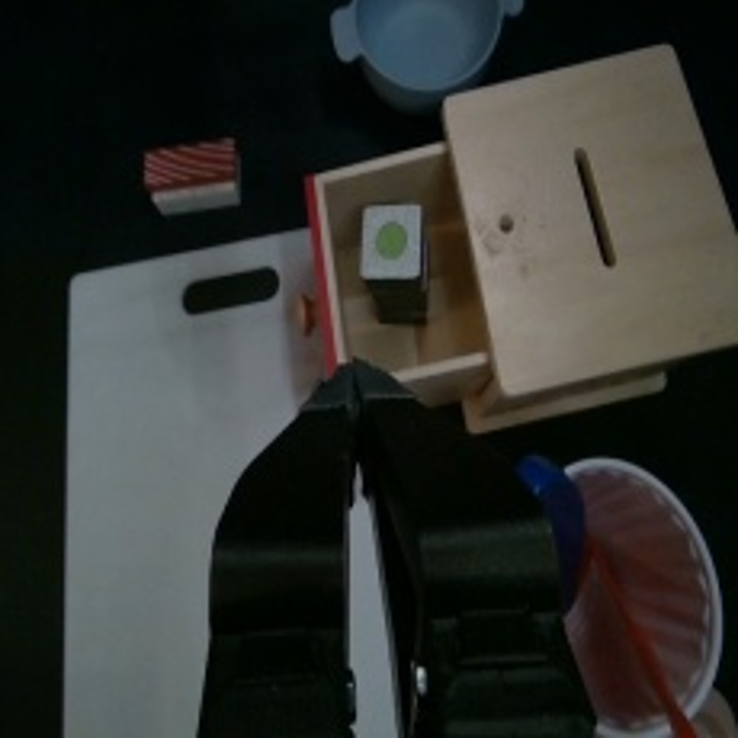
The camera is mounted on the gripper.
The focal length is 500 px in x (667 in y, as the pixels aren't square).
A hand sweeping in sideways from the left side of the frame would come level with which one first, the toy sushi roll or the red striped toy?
the red striped toy
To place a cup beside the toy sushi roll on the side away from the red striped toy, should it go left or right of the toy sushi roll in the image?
right
